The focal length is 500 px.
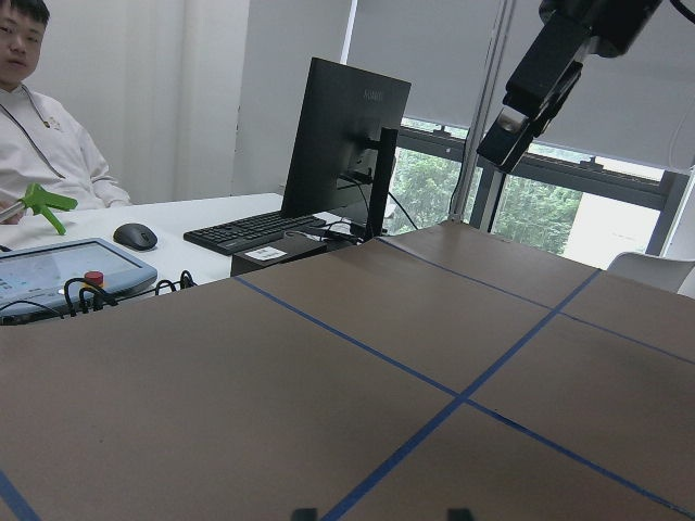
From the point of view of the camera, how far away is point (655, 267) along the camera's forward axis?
1868 mm

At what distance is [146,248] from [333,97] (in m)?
0.52

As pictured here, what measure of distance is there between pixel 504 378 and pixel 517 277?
439 millimetres

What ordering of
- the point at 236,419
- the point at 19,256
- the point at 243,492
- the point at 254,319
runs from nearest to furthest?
the point at 243,492
the point at 236,419
the point at 254,319
the point at 19,256

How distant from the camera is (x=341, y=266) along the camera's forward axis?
3.001 feet

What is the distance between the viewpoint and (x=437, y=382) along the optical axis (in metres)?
0.60

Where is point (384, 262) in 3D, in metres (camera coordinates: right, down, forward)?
(0.073, -0.001, 0.982)

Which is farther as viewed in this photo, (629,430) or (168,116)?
(168,116)

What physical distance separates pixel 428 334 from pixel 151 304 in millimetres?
379

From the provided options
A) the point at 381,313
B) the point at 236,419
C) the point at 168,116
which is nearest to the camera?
the point at 236,419

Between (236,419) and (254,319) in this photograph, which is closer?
(236,419)

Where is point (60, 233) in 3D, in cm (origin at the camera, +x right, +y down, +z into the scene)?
(-63.3, -6.4, 110.9)

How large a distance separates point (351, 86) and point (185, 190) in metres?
1.73

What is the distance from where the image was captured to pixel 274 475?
421mm

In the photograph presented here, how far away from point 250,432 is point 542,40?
15.64 inches

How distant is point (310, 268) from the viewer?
88.1 cm

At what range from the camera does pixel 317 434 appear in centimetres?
47.8

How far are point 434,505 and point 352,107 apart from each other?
86.0 cm

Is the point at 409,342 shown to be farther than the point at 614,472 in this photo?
Yes

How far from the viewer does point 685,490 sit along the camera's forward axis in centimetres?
49.3

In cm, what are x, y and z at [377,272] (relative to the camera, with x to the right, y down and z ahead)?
(5.4, 1.9, 91.6)

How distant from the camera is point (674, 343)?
84.6 cm

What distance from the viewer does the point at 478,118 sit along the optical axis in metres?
1.29
